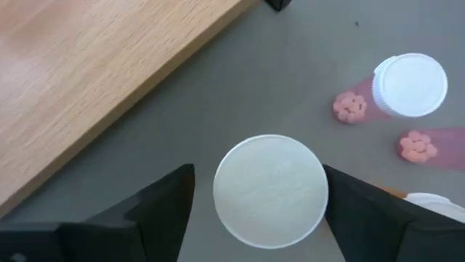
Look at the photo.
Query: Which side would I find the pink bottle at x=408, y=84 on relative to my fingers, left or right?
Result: right
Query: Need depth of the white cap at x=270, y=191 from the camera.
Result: 3.6 in
